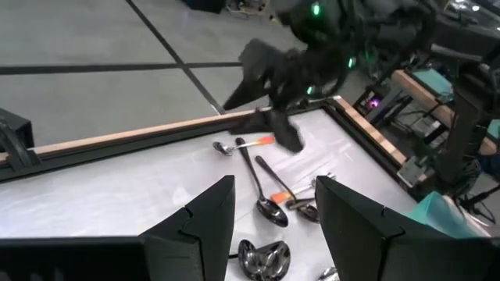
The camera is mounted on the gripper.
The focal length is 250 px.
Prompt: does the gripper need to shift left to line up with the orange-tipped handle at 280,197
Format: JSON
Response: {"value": false}

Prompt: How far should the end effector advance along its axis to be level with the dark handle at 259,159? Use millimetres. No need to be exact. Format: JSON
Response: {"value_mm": 353}

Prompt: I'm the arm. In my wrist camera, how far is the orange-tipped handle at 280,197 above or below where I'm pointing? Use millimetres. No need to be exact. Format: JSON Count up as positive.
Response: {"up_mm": -189}

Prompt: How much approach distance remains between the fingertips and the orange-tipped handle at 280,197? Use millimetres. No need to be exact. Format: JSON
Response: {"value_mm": 292}

